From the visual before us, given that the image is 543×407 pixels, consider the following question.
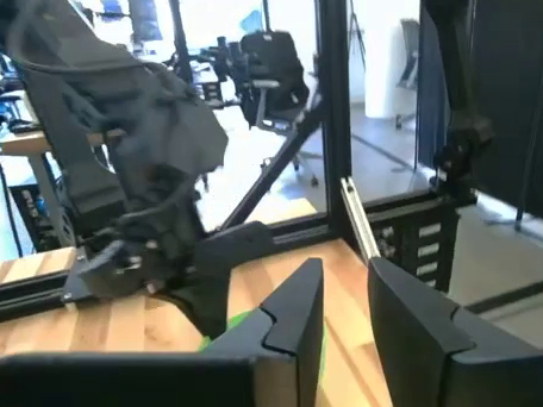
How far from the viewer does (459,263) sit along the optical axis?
1.891m

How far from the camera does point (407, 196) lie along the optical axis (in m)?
0.712

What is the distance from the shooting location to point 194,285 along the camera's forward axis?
348 mm

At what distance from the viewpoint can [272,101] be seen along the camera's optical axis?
9.997 ft

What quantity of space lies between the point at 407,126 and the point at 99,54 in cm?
424.6

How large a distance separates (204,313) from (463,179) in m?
0.534

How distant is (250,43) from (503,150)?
1.792 metres

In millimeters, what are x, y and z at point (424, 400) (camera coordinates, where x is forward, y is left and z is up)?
(64, -27, -35)

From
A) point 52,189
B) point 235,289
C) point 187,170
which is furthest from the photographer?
point 52,189

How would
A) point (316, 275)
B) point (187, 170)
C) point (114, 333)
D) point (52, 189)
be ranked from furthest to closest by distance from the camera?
point (52, 189), point (114, 333), point (187, 170), point (316, 275)

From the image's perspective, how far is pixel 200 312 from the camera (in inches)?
14.28

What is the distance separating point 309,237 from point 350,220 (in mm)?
75

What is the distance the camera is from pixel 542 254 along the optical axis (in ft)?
6.151

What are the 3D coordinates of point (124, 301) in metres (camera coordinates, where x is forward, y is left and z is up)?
(0.570, 0.208, -0.140)

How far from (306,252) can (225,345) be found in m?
0.568

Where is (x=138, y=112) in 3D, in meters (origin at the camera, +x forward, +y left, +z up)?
(0.319, 0.104, 0.072)

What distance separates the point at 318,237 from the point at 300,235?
30 millimetres

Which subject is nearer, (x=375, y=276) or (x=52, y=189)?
(x=375, y=276)

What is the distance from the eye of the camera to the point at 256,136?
365.6 centimetres

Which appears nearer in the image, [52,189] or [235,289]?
[235,289]

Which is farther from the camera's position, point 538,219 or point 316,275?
point 538,219

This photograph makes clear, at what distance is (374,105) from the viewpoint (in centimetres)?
400.7

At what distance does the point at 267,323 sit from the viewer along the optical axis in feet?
0.222
